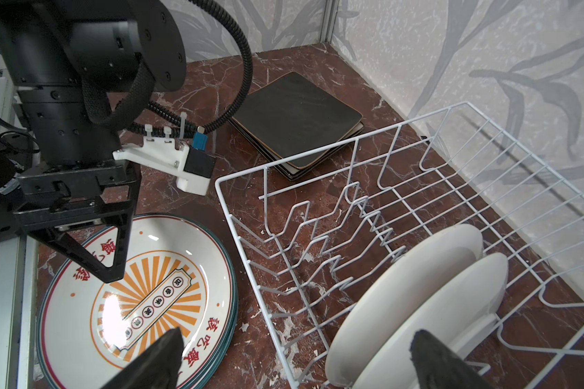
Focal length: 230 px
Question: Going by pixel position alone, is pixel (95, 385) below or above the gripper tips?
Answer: Pixel (95, 385) appears below the gripper tips in the photo.

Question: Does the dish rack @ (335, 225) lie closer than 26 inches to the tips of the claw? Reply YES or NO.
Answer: YES

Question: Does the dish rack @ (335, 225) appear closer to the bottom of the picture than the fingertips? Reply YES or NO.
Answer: NO.

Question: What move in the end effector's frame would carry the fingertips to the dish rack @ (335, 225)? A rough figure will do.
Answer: In gripper coordinates, the offset from the fingertips to the dish rack @ (335, 225) is 7 centimetres to the right, 11 centimetres down and 27 centimetres forward.

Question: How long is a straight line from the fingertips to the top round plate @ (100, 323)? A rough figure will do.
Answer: My estimate: 28 centimetres.

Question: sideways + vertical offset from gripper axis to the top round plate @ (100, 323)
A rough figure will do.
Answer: It's 22 centimetres to the left and 14 centimetres down in the gripper's frame.

